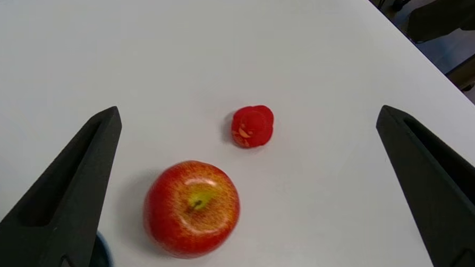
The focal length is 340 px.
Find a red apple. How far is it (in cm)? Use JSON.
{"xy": [191, 212], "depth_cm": 27.3}
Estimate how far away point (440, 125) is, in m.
0.477
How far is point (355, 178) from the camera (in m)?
0.401
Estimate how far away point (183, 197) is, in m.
0.275
